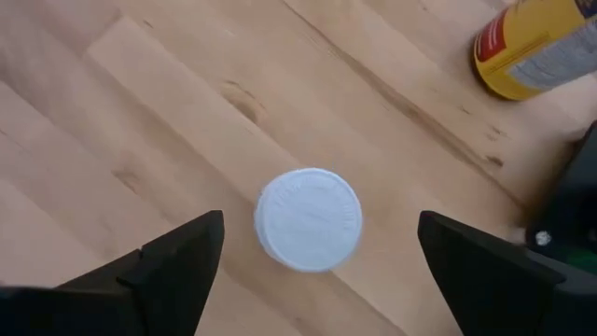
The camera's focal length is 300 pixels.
how much further does the gripper need to advance to be level with the white-capped bottle
=> 0.014 meters
how far left-right is the white-capped bottle relative to the hand
=> left: 0.005 meters
